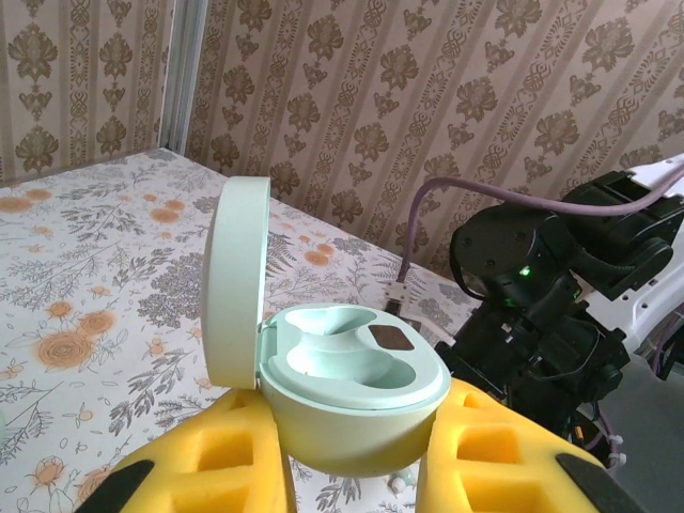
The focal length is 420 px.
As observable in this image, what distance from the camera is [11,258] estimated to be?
1.480ft

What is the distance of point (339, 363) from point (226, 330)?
0.025 metres

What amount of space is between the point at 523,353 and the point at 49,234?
0.542 m

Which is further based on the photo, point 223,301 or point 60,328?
point 60,328

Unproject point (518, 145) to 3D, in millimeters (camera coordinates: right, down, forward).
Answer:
(291, -187, 696)

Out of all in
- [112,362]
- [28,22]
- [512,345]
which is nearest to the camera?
[512,345]

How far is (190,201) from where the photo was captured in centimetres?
68.3

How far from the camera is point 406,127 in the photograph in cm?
73.9

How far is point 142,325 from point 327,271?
285 mm

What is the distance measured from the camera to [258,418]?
0.072 meters

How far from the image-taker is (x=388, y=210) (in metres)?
0.808

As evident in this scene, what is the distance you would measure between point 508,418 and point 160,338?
0.422m

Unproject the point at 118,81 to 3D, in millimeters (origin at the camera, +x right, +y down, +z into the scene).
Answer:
(-386, -298, 700)

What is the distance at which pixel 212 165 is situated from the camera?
89.0 cm

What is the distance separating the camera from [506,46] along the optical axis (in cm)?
64.7

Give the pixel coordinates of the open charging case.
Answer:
[353,379]

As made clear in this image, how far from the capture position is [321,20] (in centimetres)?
71.2

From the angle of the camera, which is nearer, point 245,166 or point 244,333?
point 244,333
